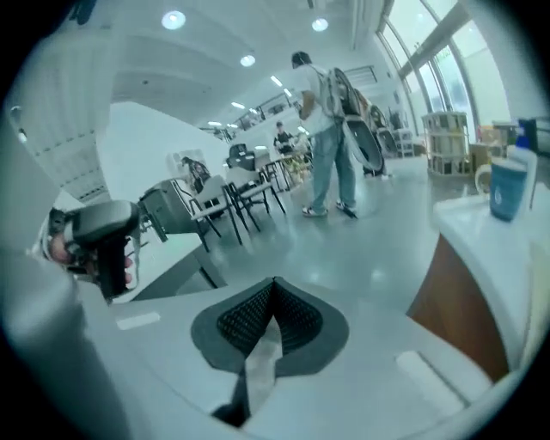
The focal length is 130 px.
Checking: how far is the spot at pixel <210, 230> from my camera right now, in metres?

It's roughly 2.183 metres from the lens.

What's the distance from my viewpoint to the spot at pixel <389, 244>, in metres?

The camera is 0.672 metres from the spot at pixel <389, 244>.

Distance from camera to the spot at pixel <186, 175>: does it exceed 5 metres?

no

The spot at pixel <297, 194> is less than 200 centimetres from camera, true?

no

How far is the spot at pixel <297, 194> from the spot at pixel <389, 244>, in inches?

75.0 inches

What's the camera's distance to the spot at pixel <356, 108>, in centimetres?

It's 82.1 centimetres away.

